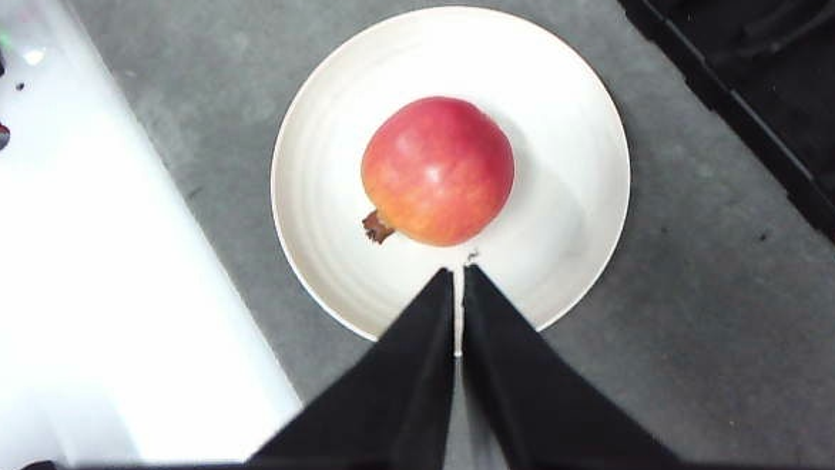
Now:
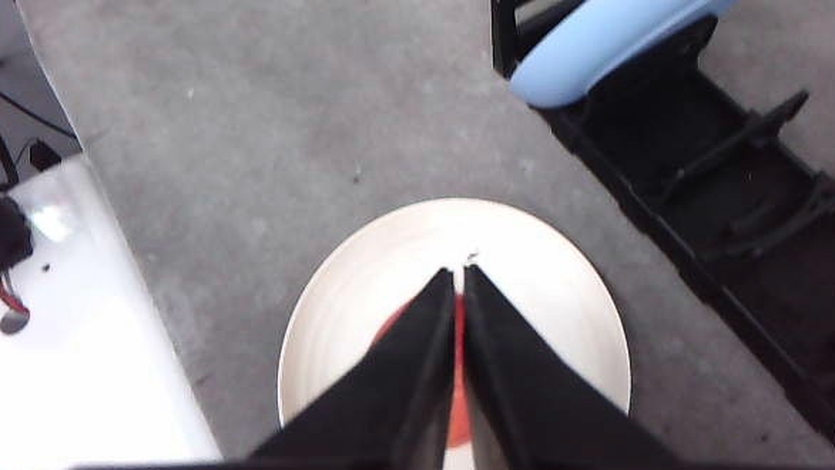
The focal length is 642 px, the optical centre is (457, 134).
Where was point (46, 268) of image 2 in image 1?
[21, 87]
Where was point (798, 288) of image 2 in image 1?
[811, 92]
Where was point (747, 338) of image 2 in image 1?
[752, 142]
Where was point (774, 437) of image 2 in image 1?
[773, 236]
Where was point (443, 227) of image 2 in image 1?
[437, 37]
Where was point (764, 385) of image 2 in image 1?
[766, 187]
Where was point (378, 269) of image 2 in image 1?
[369, 82]
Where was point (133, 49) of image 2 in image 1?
out of view
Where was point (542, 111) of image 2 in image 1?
out of view
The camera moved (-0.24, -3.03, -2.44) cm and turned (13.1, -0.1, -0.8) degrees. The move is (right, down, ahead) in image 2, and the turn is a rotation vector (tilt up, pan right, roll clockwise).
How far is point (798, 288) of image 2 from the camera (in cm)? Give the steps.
Same point in image 1: (811, 92)
Lens distortion: small
Without the rotation = (811, 92) rotated by (-13.1, 0.1, 0.8) degrees = (816, 245)
Parallax in y = 245 − 288 = -43 px
Pixels from centre = 245 − 134 = 111 px
Depth = (focal length × move down − pixels from centre × move ahead) / parallax = (642 × (-3.03) − 111 × (-2.44)) / (-43) = (-1945.26 − (-270.84)) / (-43) = -1674.42 / (-43) = 38.9 cm
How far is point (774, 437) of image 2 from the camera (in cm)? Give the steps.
Same point in image 1: (773, 236)
Lens distortion: small
Without the rotation = (773, 236) rotated by (-13.1, 0.1, 0.8) degrees = (793, 400)
Parallax in y = 400 − 437 = -37 px
Pixels from centre = 400 − 134 = 266 px
Depth = (focal length × move down − pixels from centre × move ahead) / parallax = (642 × (-3.03) − 266 × (-2.44)) / (-37) = (-1945.26 − (-649.04)) / (-37) = -1296.22 / (-37) = 35.0 cm
